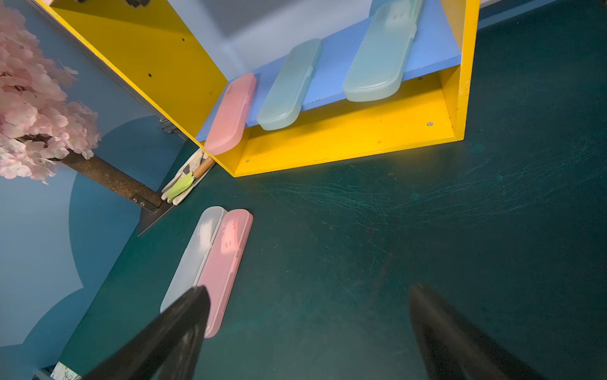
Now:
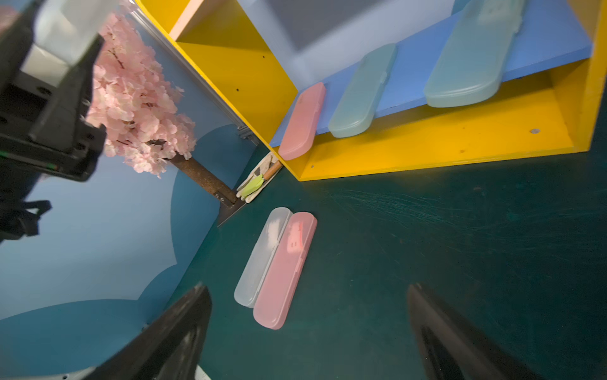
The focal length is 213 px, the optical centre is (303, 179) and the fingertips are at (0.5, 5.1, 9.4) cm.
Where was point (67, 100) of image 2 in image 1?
out of view
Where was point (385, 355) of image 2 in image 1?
[318, 336]
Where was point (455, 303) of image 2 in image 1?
[374, 276]
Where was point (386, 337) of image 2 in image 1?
[319, 320]
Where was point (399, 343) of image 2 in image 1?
[329, 323]
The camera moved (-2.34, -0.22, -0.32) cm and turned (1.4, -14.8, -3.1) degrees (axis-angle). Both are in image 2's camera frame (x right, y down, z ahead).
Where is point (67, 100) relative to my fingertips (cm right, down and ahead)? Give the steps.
Same point in image 1: out of view, so can't triangulate
Estimated depth ≈ 16.8 cm
Right of the camera ≈ -18.8 cm
Down from the camera ≈ -5.7 cm
Offset = (right, down, depth) - fingertips = (-18.8, -5.7, 16.8) - (0.5, 5.1, 9.4) = (-19.3, -10.8, 7.4) cm
Would closing now pinch that exact spot? no
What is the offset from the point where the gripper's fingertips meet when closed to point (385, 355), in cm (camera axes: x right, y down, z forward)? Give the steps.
Same point in image 1: (318, 336)
Lens distortion: small
Corrected for the turn = (318, 336) rotated by (-1.4, 14.8, 3.1) degrees = (367, 354)
Disparity in x = 367 - 385 = -18 px
Pixels from centre = 367 - 303 = 64 px
Depth = (focal length × move right - pixels from centre × move ahead) / disparity = (213 × (-2.34) - 64 × (-0.32)) / (-18) = (-498.42 - (-20.48)) / (-18) = -477.94 / (-18) = 26.6 cm
Right of the camera ≈ 10.2 cm
Down from the camera ≈ 20.6 cm
Offset = (right, down, depth) - fingertips = (10.2, 20.6, 26.6) - (0.5, 5.1, 9.4) = (9.7, 15.5, 17.2) cm
Would closing now pinch that exact spot? no
